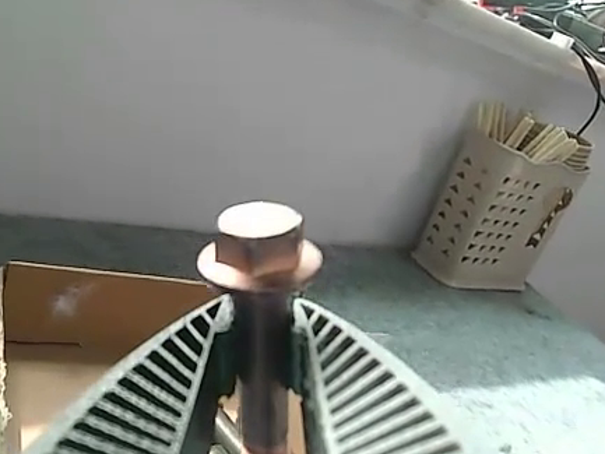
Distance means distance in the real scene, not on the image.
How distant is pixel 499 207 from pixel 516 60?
6.00 inches

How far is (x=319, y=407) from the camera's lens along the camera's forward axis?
0.324 feet

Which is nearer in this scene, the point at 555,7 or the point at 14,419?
the point at 14,419

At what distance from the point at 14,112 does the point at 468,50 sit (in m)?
0.41

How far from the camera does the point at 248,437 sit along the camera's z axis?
12.4 cm

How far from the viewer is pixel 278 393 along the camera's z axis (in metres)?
0.12

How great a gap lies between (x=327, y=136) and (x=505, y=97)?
218 mm

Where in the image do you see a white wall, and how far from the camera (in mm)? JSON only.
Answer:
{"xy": [119, 62], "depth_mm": 459}

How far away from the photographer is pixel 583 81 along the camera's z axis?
0.71 m

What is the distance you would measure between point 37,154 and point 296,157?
0.745ft

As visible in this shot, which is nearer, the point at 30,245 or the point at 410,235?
the point at 30,245

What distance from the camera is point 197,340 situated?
11.1 cm

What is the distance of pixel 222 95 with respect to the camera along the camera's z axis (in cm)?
51.4

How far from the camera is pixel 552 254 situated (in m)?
0.83

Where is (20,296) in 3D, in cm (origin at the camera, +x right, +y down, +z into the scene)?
(-15.3, 3.8, 33.9)

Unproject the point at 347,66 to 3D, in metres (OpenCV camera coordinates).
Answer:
(0.040, -0.143, 0.558)

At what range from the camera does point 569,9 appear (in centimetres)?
69.1

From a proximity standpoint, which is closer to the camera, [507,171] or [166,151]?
[166,151]
